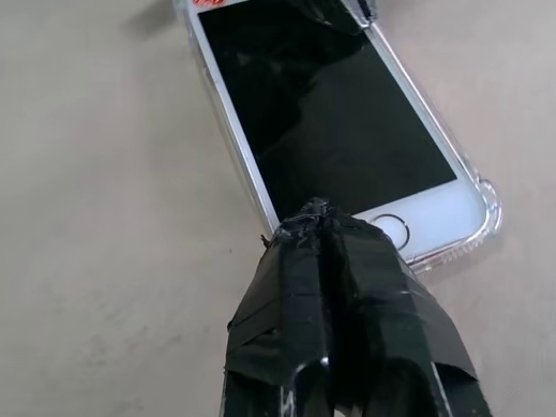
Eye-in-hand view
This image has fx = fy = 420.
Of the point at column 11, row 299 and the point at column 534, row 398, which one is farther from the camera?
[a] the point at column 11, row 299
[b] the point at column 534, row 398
a
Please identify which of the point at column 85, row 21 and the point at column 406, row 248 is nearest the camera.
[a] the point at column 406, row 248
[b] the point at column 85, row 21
a
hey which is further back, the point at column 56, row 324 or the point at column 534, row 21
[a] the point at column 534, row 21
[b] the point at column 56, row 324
a
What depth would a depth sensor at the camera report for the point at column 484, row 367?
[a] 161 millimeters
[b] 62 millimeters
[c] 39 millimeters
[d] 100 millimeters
d
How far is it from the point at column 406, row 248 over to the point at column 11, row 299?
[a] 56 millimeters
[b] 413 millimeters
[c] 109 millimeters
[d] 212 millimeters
c
